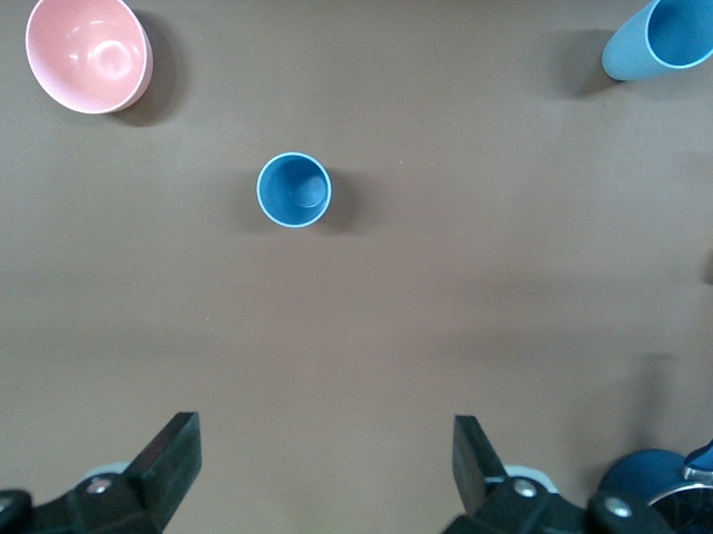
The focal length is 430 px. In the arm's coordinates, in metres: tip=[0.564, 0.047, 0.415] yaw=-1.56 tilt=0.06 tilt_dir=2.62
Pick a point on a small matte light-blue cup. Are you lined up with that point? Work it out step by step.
Small matte light-blue cup: pixel (293, 180)
Going straight down, the gripper lands at: (357, 261)
Offset right in the picture ≈ -0.079 m
Offset up in the picture ≈ 0.107 m
Picture right, in the arm's axes = (cos(yaw), sin(yaw)) = (cos(-1.56), sin(-1.56)) = (0.011, -1.000)
Picture up, in the arm's axes = (-sin(yaw), cos(yaw)) = (1.000, 0.011)
Move = offset right × picture right + offset up × picture up = -0.079 × (0.011, -1.000) + 0.107 × (1.000, 0.011) = (0.106, 0.080) m
Target = tip + move = (0.564, 0.047) + (0.106, 0.080) = (0.670, 0.127) m
Length of the move = √(0.106² + 0.080²) = 0.133 m
Lined up (within 0.02 m)? 0.133 ≥ 0.02, so no
